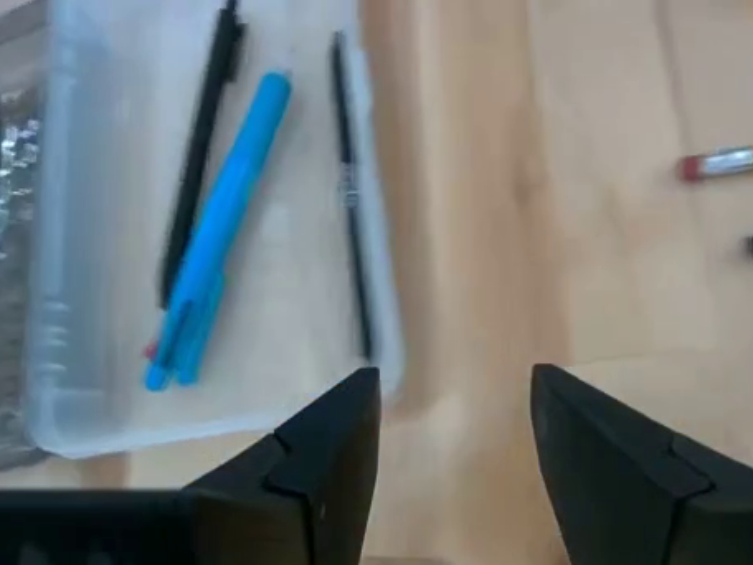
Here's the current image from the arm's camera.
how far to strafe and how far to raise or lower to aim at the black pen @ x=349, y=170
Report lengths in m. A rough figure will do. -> I'd say 0.03 meters left and 0.03 meters up.
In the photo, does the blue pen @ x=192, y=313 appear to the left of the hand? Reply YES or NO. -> YES.
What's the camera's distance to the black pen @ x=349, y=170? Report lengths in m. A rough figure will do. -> 0.21 meters, roughly.
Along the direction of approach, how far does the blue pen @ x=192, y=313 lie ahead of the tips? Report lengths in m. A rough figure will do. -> 0.09 meters ahead.
